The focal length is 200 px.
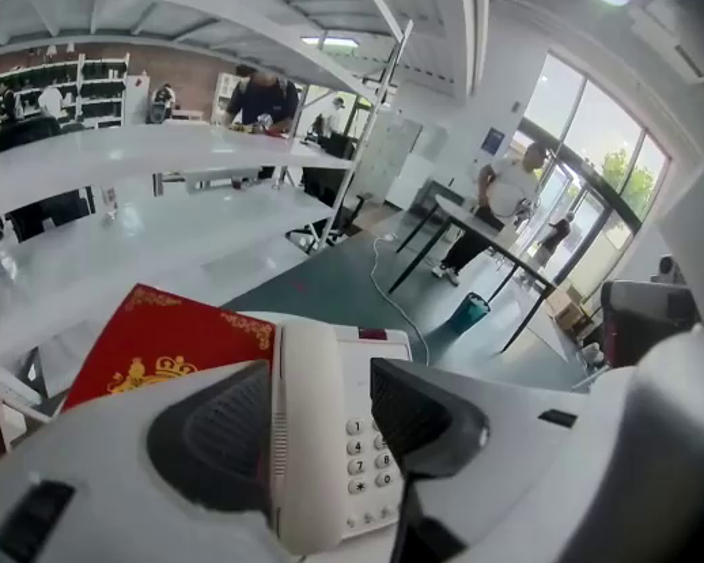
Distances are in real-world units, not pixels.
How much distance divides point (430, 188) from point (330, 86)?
3.349m

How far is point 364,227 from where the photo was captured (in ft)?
8.453

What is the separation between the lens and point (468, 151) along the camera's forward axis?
10.669 feet

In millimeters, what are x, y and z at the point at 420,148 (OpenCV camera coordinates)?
(1422, -2548, 3517)

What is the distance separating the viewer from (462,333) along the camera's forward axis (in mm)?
1680

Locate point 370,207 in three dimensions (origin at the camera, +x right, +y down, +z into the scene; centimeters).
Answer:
(33.5, -126.1, 338.5)

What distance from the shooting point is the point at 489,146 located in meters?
3.055

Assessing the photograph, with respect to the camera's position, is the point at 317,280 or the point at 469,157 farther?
the point at 469,157

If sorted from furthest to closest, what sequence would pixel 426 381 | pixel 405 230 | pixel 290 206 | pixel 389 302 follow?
pixel 405 230 → pixel 389 302 → pixel 290 206 → pixel 426 381

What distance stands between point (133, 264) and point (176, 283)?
59.1 centimetres

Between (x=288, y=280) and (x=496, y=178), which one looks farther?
(x=496, y=178)

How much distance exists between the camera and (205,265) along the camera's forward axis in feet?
3.812

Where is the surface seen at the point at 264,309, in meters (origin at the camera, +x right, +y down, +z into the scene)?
(-0.465, 0.157, 1.034)

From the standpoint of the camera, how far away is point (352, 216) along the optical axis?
1926 millimetres

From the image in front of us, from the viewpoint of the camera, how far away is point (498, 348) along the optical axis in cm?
175.3

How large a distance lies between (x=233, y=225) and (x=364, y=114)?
485.8cm

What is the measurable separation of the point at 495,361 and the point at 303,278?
5.771 feet

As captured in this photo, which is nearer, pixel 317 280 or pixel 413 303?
pixel 317 280

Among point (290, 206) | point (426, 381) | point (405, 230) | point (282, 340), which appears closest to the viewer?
point (426, 381)

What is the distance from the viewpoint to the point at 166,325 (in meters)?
0.147

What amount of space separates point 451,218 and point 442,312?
2.797 feet

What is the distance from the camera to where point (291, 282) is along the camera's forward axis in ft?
4.150

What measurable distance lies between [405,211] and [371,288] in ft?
9.138
